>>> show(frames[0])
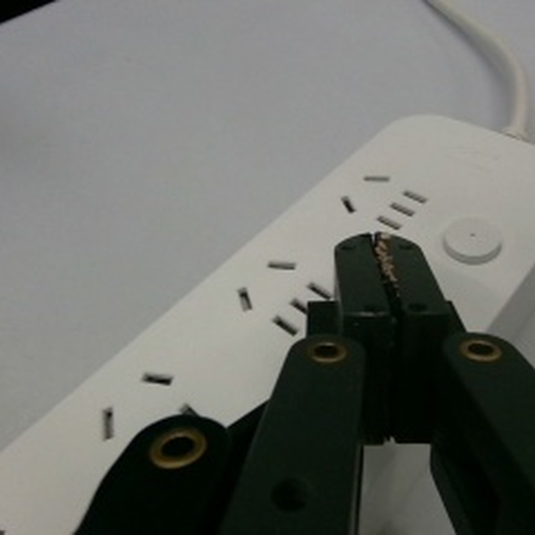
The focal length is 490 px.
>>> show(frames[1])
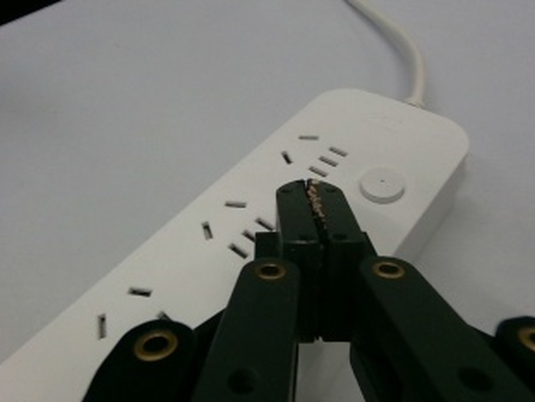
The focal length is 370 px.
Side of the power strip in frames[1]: right.
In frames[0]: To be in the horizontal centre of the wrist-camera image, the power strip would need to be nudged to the left.
